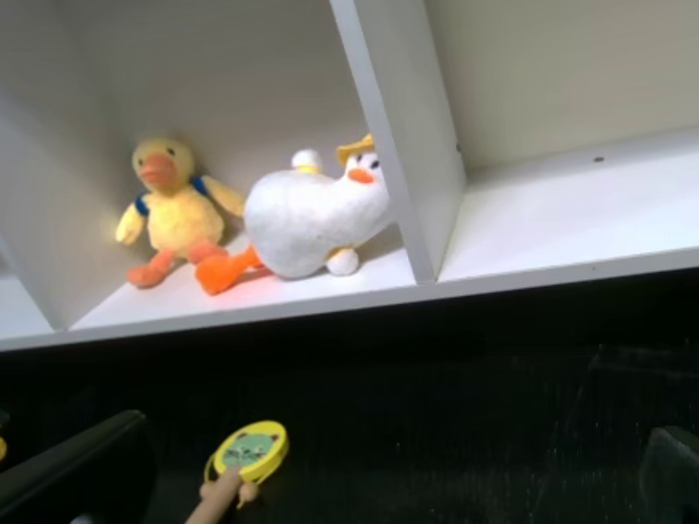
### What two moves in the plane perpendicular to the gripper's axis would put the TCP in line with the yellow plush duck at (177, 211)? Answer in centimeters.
Left by 20.6 centimeters / down by 10.2 centimeters.

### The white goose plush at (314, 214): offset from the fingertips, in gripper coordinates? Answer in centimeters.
Left by 6.6 centimeters / down by 6.3 centimeters / forward by 25.0 centimeters.

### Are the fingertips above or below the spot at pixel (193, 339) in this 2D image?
Below.

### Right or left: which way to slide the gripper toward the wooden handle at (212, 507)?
Left.

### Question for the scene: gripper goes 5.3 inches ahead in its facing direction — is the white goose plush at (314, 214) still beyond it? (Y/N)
Y.

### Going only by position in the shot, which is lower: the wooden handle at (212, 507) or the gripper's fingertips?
The wooden handle at (212, 507).

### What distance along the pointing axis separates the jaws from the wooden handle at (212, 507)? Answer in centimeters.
12.9 centimeters.

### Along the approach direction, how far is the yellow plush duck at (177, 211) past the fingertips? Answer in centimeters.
35.0 centimeters.

